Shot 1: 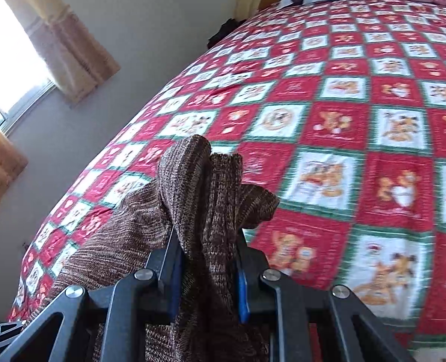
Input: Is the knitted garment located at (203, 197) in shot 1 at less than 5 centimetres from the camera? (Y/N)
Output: N.
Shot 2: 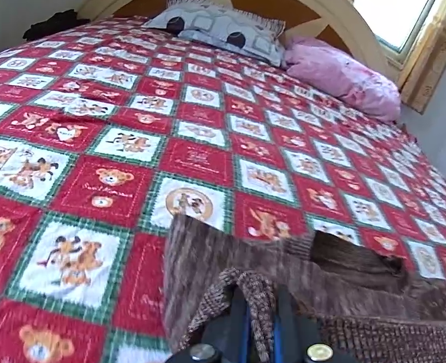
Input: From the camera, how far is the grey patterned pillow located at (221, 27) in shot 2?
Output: Approx. 119.2 centimetres.
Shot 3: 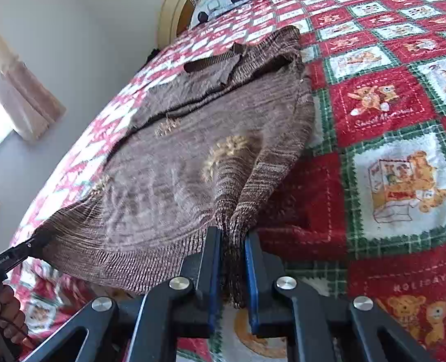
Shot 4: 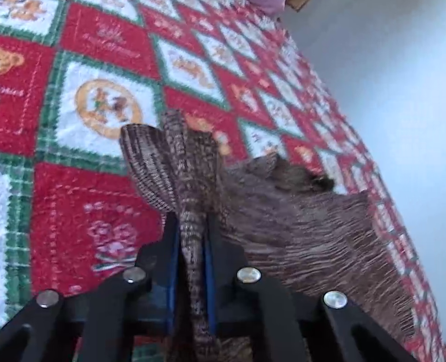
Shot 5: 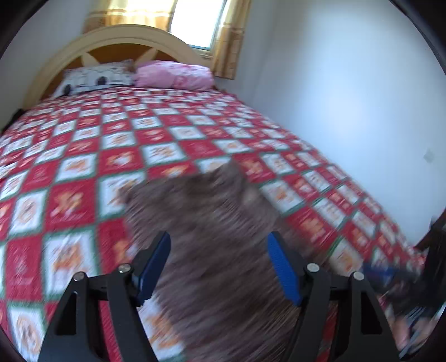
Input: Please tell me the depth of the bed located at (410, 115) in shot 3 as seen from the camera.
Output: Approx. 15.8 centimetres.
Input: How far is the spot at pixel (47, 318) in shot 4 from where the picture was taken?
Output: Approx. 5.6 centimetres.
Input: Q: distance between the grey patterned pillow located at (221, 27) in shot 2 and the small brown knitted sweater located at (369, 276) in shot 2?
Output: Approx. 119.7 centimetres.
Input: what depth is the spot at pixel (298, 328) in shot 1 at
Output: Approx. 5.3 centimetres.
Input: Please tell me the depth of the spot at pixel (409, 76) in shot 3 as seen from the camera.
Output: Approx. 18.2 centimetres.
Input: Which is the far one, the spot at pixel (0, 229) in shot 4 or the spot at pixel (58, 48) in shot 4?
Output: The spot at pixel (58, 48) in shot 4.
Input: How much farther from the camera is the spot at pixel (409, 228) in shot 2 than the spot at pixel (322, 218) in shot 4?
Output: 18.1 centimetres.
